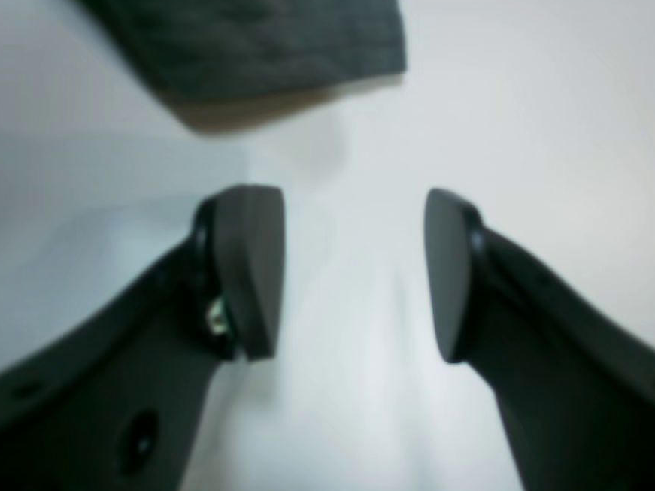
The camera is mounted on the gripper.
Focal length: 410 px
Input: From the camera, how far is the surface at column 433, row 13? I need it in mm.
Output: 130 mm, roughly.
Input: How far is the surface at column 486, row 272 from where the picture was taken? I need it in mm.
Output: Depth: 80 mm.
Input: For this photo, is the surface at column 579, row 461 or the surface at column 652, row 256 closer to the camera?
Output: The surface at column 579, row 461, by the look of it.
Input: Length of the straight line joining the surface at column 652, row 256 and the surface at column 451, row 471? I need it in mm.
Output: About 135 mm apart.
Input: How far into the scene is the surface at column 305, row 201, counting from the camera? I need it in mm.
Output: The camera is 133 mm from the surface at column 305, row 201.
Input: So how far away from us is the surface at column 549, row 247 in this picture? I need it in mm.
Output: Approximately 163 mm.
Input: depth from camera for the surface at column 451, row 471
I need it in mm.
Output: Roughly 176 mm.
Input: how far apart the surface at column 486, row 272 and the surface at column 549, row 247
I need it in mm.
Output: Just about 101 mm.
